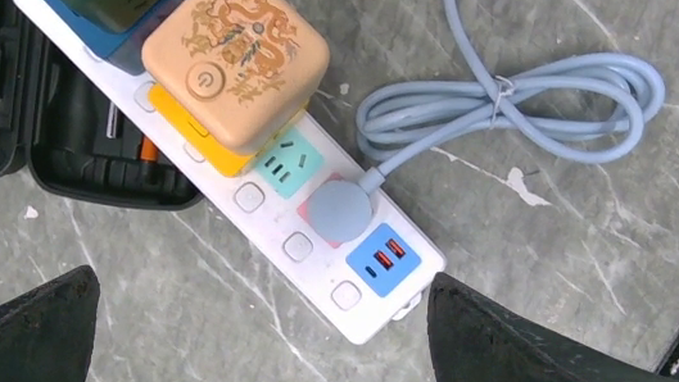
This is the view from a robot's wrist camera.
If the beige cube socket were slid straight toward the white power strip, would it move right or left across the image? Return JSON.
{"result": "right"}
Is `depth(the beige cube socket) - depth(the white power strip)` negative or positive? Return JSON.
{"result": "negative"}
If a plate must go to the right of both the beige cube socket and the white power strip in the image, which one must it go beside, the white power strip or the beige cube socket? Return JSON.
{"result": "the white power strip"}
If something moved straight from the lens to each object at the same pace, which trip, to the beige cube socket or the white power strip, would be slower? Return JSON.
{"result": "the white power strip"}
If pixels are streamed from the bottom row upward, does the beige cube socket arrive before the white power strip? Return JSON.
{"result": "no"}
